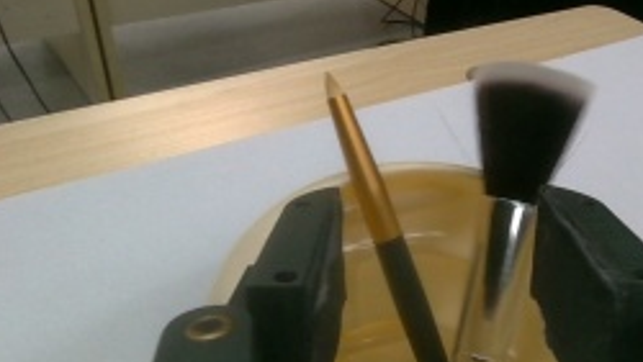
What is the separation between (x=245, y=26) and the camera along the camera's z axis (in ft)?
5.770

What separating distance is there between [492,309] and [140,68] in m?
1.605

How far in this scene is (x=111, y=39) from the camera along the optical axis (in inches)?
54.36

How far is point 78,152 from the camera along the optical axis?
0.329 m

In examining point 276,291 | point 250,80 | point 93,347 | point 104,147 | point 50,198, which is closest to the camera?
point 276,291

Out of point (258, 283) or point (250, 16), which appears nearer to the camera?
point (258, 283)

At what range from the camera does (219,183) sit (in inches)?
11.19

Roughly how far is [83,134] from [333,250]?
29.1 centimetres

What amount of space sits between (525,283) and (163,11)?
4.759 feet

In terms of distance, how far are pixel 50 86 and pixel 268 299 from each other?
156.2 cm

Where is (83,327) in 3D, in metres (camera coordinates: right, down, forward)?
(-0.087, 0.055, 0.216)

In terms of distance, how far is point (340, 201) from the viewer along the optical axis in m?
0.112

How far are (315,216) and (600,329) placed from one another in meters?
0.048

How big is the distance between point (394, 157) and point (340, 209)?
205 mm

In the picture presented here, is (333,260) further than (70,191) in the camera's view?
No

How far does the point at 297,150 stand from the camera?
12.21 inches

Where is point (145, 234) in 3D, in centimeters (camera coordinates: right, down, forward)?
(-7.6, 2.4, 25.4)

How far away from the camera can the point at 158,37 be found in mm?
1618

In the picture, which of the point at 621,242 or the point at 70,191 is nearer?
the point at 621,242

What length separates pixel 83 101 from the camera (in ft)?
4.968

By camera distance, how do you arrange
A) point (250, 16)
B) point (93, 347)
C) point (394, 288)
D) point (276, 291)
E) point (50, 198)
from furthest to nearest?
point (250, 16), point (50, 198), point (93, 347), point (394, 288), point (276, 291)

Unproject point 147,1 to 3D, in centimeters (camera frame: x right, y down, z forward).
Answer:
(-40.5, -42.5, 138.6)

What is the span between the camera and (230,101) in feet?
1.258
